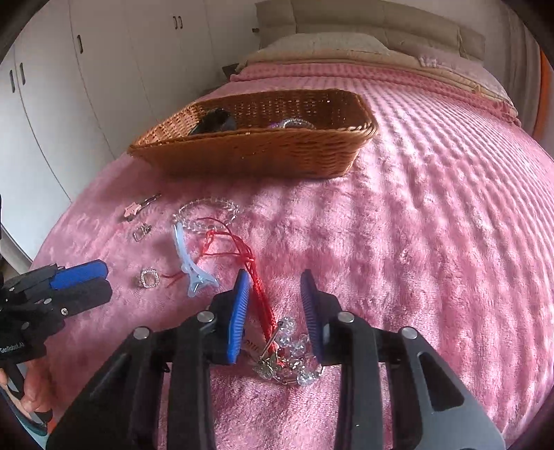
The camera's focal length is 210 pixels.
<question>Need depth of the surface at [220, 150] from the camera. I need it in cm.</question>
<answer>~18.7cm</answer>
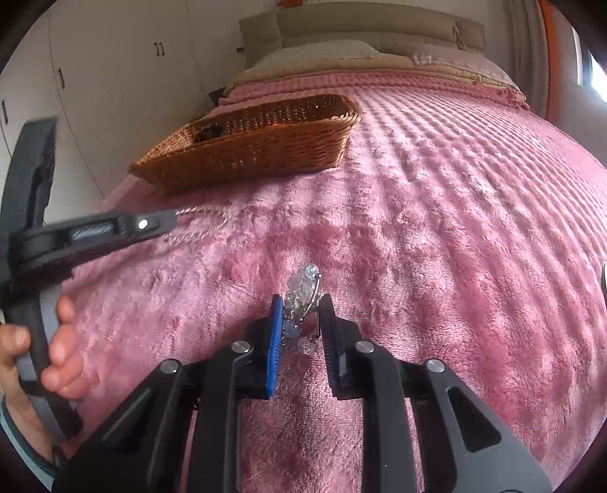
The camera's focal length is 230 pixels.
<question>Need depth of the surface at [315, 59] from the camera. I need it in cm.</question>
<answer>~87.3cm</answer>
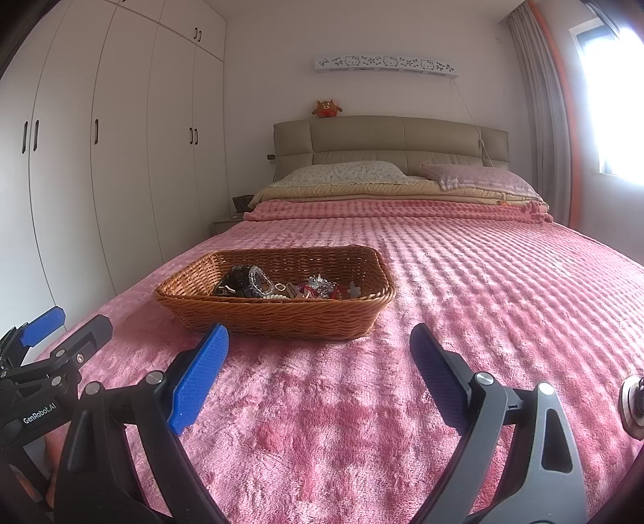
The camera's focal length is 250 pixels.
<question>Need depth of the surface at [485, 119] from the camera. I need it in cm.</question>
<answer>~146.5cm</answer>
